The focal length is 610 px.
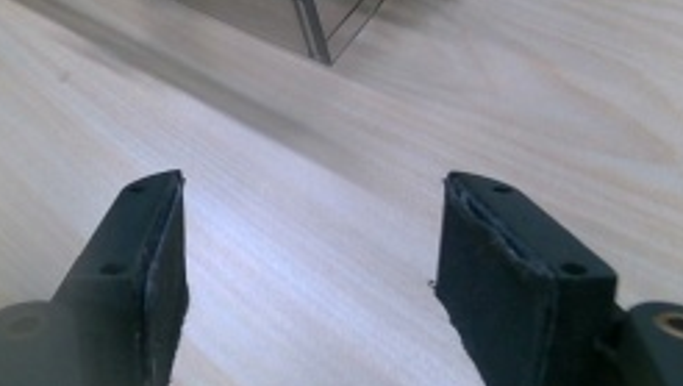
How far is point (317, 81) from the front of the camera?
0.223 metres

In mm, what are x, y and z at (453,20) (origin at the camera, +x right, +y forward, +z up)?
(41, 232, 64)

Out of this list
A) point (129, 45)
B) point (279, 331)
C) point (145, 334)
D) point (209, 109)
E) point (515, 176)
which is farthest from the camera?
point (129, 45)

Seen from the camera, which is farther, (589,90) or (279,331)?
(589,90)

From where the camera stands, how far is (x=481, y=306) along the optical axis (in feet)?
0.303

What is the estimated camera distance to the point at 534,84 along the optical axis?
0.693ft

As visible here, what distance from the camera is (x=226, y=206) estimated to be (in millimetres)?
198

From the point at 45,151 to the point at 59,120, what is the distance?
0.015m

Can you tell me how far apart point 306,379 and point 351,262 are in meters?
0.037

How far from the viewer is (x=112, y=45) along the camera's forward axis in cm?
24.8

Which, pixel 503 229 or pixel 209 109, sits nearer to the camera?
pixel 503 229

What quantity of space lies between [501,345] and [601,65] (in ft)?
0.506

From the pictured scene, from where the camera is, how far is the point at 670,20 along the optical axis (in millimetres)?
219

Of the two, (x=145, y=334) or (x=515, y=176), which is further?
(x=515, y=176)

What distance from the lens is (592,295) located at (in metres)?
0.075

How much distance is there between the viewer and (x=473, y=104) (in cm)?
20.9

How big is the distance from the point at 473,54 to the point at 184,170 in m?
0.110

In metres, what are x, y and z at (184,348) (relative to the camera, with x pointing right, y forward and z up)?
(-0.046, 0.173, -0.046)

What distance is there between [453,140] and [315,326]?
76mm

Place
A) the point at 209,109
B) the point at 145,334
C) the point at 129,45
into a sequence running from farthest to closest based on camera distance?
the point at 129,45
the point at 209,109
the point at 145,334

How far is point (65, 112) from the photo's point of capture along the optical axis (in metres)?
0.230

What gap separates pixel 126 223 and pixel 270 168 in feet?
0.401

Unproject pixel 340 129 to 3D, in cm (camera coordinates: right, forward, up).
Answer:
(-0.1, 21.0, 2.2)
